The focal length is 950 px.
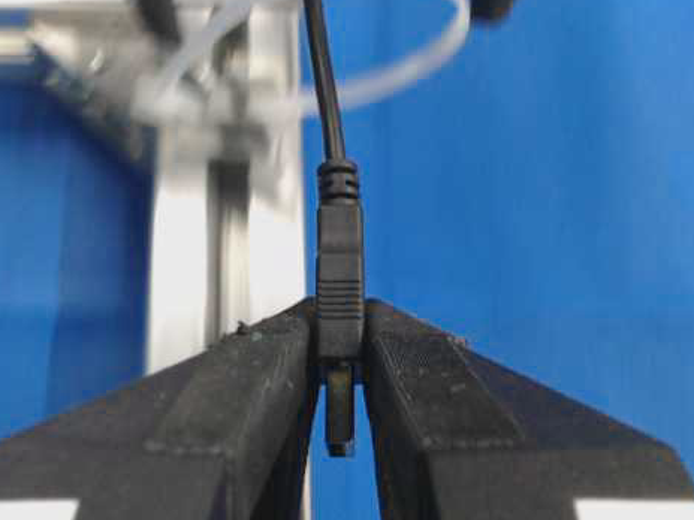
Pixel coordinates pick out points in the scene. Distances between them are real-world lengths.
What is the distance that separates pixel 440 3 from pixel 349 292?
0.128 m

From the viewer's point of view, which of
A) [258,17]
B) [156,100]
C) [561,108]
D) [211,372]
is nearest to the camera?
[211,372]

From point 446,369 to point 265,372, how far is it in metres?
0.020

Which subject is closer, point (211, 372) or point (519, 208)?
point (211, 372)

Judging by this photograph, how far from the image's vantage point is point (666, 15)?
258 mm

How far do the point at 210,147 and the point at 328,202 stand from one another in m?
0.038

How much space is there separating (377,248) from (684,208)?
7.7 cm

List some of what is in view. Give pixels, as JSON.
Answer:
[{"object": "wire", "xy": [341, 272]}]

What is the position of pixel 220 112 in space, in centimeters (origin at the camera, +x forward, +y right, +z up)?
(18.6, -2.5, 2.9)

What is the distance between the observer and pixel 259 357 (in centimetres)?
10.8

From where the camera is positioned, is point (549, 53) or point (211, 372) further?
point (549, 53)

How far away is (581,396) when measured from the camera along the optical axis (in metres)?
0.207

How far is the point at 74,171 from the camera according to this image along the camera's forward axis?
21.7cm

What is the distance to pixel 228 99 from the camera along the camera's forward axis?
18.7 centimetres

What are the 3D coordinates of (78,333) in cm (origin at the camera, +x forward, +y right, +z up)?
(19.9, -5.6, -1.6)

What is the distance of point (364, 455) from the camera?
194mm

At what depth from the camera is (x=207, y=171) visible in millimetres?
188

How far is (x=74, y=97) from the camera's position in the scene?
8.27 inches
